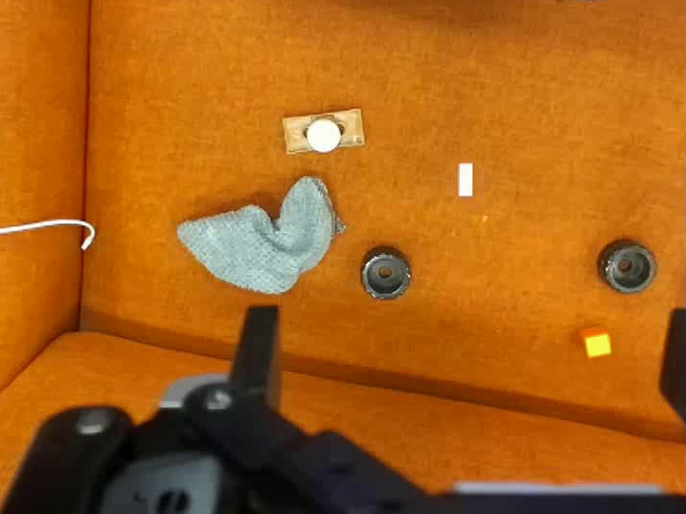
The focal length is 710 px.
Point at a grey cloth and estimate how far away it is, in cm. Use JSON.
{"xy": [268, 244], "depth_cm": 79.6}
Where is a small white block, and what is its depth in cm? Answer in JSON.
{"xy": [466, 179], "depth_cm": 82.8}
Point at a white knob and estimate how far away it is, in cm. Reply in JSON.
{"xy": [323, 134], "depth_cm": 81.6}
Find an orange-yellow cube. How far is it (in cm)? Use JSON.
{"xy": [596, 343], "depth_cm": 83.4}
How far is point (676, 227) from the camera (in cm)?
81.6
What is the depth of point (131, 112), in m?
0.840
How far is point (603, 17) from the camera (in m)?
0.780
